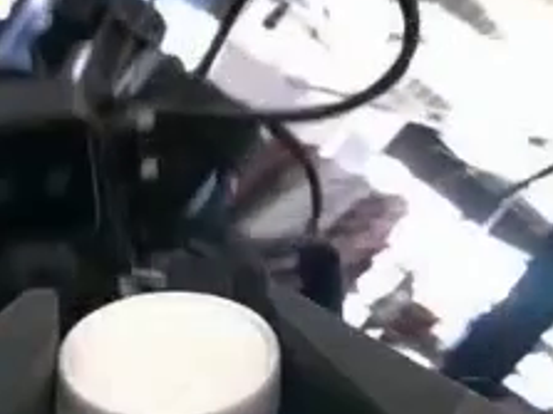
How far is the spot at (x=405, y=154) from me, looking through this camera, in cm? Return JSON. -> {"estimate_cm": 531.7}
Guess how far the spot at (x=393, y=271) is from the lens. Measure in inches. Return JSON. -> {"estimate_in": 206.9}
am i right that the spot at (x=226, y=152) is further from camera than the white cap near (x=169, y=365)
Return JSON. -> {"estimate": true}
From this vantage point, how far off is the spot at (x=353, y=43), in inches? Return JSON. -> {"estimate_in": 212.1}
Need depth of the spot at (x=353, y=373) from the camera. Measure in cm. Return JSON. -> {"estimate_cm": 8.2}
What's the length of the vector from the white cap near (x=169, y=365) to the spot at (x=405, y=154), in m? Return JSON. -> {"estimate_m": 5.291}
